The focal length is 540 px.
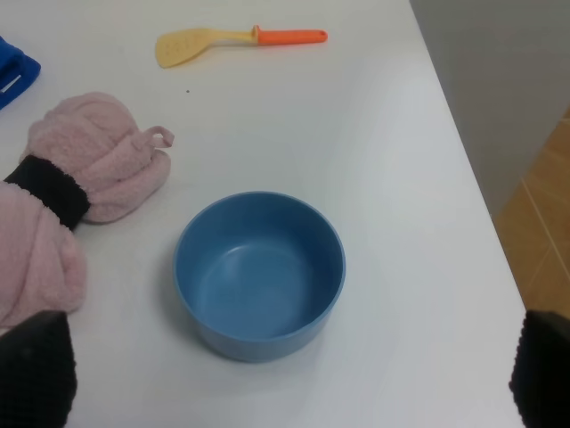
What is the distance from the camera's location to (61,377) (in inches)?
4.43

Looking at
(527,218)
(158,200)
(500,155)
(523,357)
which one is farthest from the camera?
(527,218)

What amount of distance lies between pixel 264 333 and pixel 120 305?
0.336 ft

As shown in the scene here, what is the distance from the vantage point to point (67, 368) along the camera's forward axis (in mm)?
115

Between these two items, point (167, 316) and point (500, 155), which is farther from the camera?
point (500, 155)

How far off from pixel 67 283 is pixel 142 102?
0.684 ft

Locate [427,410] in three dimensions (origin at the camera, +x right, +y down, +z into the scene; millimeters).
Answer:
(90, 125, 350)

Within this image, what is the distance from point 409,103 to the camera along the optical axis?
1.767 feet

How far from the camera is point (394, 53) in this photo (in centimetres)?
58.7

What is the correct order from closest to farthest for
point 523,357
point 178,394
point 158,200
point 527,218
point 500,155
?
point 523,357 < point 178,394 < point 158,200 < point 500,155 < point 527,218

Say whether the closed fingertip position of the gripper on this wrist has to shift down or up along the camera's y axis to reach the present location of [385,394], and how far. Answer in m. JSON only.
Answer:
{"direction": "down", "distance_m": 0.087}

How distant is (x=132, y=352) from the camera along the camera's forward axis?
1.176 feet

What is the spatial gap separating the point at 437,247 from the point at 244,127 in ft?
0.662

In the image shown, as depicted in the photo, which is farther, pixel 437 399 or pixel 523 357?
pixel 437 399

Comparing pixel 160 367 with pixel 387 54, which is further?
pixel 387 54

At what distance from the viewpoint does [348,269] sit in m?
0.412

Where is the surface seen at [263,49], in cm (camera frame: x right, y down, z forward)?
(-2.5, -17.3, 57.2)

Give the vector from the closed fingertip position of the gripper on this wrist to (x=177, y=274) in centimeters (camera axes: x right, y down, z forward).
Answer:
(-7.3, 0.8, 22.9)

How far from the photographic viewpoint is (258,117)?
50.9 cm

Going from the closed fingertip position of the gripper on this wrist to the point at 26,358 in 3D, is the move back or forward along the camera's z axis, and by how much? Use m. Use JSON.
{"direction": "back", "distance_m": 0.023}

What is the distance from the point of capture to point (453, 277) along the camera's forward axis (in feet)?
1.364

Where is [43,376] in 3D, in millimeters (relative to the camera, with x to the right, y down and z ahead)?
(-46, 31, 104)

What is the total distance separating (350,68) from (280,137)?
0.427ft

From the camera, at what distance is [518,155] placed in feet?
3.636

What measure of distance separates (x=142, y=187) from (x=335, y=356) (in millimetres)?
190

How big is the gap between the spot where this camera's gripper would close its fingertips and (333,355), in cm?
25.8

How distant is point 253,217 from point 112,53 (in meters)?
0.265
